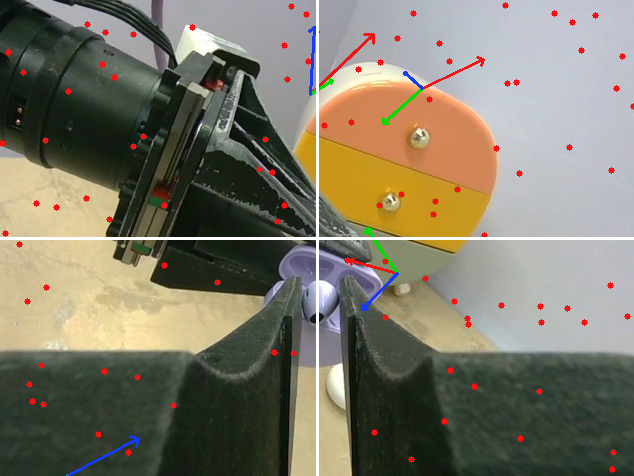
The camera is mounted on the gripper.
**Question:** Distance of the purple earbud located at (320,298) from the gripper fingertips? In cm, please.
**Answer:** The Euclidean distance from the gripper fingertips to the purple earbud located at (320,298) is 1.0 cm.

